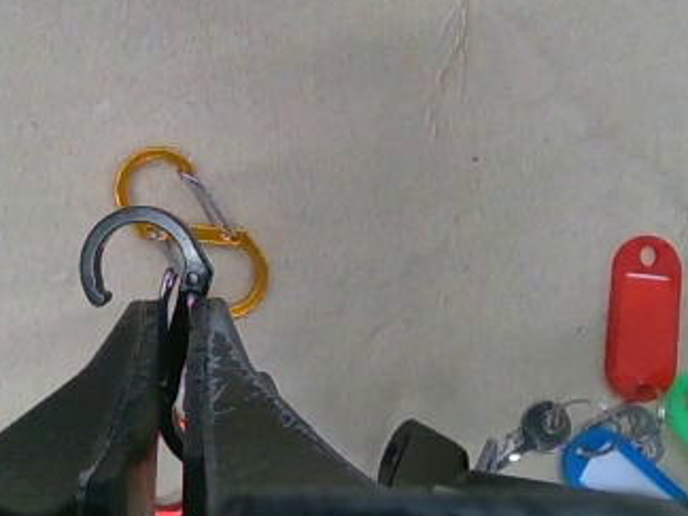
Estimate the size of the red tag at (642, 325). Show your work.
Actual span ≈ 4.8 cm
Edge pixels: (639, 400), (647, 237)
Apparent span = sqrt((647 - 639)^2 + (400 - 237)^2) = 163 px
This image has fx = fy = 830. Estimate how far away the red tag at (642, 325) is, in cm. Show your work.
Distance = focal length * actual span / apparent span = 830 * 4.8 / 163 = 24.4 cm
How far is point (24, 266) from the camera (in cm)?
21.3
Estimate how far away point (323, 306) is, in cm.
22.7
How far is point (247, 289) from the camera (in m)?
0.223
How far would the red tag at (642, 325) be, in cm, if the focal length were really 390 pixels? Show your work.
Distance = focal length * actual span / apparent span = 390 * 4.8 / 163 = 11.5 cm
